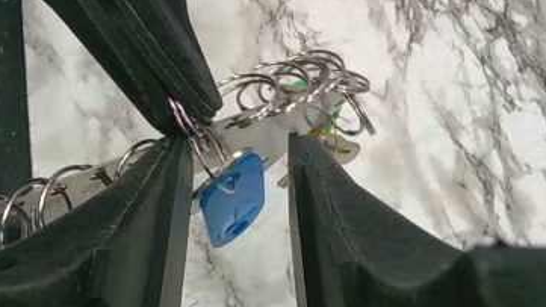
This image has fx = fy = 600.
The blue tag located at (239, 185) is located 0.8 inches from the end effector's fingertips.
